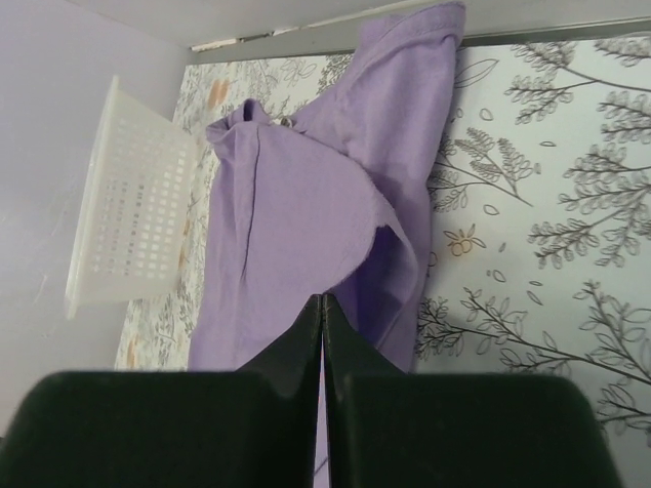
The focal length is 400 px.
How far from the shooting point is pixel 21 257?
0.69 m

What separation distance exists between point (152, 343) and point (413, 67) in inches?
19.97

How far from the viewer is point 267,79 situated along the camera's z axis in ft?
1.14

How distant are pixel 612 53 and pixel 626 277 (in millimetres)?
65

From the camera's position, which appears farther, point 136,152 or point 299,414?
point 136,152

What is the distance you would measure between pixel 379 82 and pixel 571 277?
10.9 cm

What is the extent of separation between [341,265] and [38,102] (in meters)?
0.68

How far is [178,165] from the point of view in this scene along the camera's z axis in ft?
1.54

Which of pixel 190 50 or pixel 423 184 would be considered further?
pixel 190 50

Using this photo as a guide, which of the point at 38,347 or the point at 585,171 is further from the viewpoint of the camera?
the point at 38,347

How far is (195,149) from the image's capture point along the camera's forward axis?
0.49 meters

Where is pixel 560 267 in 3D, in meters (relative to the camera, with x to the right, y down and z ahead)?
(0.069, 0.007, 0.118)

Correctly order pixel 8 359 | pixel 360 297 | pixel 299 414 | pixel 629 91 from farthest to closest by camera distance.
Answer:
pixel 8 359 → pixel 360 297 → pixel 629 91 → pixel 299 414

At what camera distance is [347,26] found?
269 millimetres

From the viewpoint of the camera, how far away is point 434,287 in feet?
0.51

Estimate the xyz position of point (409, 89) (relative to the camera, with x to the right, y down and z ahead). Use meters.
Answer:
(0.034, -0.063, 0.164)

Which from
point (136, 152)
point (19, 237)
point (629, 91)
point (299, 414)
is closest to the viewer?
point (299, 414)

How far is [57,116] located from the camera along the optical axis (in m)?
0.65

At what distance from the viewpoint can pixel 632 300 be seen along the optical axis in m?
0.10

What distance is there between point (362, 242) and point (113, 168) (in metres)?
0.34

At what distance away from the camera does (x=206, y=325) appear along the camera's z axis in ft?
1.09

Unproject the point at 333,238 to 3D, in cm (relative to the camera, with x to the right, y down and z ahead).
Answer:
(0.4, -0.3, 20.4)

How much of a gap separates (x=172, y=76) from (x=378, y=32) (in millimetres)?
635
